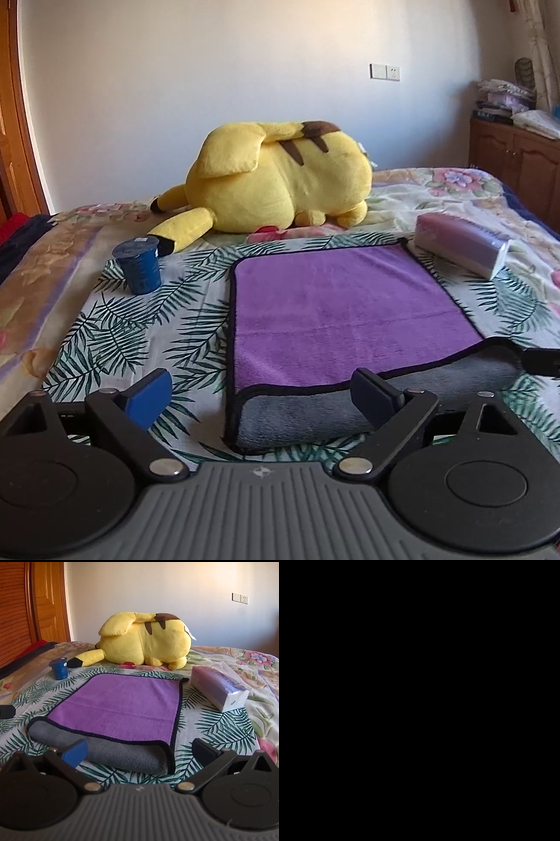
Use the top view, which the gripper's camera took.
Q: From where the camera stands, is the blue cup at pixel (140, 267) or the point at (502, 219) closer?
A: It looks like the blue cup at pixel (140, 267) is nearer.
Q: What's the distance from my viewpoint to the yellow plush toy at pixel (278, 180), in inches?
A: 22.8 inches or so.
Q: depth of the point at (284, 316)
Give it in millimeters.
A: 352 millimeters from the camera.
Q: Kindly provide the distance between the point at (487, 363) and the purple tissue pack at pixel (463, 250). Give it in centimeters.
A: Looks like 23.5 centimeters.
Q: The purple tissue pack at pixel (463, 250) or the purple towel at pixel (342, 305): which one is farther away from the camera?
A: Probably the purple tissue pack.
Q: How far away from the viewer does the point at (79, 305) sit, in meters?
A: Its depth is about 0.410 meters.
